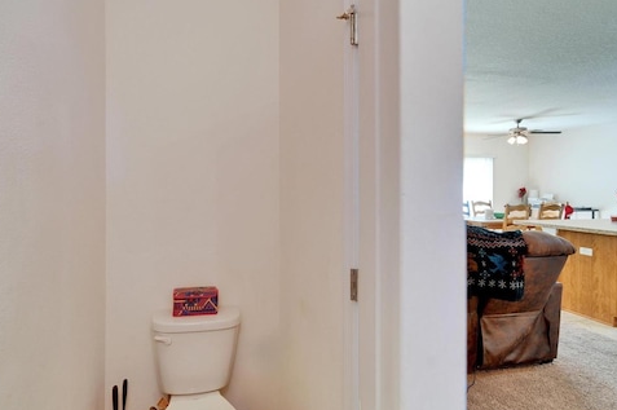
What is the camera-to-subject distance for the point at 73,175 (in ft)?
3.77

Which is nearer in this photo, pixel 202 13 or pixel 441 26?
pixel 441 26

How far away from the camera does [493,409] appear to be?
86.0 inches

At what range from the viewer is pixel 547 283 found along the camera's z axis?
2.63 m

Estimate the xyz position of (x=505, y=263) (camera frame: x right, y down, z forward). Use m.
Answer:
(1.23, 0.37, 2.38)

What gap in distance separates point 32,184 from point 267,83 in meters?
1.30

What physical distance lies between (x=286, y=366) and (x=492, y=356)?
160 cm

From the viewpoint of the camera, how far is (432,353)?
74cm

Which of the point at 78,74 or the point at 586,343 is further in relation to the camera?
the point at 586,343

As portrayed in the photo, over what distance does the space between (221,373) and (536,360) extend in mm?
2383

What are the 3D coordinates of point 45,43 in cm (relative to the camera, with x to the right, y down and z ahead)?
(-75, -46, 92)

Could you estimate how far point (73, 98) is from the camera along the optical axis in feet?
3.74

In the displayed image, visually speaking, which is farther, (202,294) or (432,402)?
(202,294)

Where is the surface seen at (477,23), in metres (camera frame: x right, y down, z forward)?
(1.17, -1.28, 2.61)

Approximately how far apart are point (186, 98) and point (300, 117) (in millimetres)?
660

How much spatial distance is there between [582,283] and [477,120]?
303cm

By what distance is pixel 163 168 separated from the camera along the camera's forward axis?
5.61 ft

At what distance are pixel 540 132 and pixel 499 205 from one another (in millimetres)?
1603

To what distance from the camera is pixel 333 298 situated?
45.2 inches

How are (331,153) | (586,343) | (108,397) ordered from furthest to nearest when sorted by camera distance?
(586,343), (108,397), (331,153)

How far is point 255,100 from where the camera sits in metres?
1.85

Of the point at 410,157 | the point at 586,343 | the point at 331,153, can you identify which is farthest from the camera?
the point at 586,343

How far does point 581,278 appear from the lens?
13.1 feet
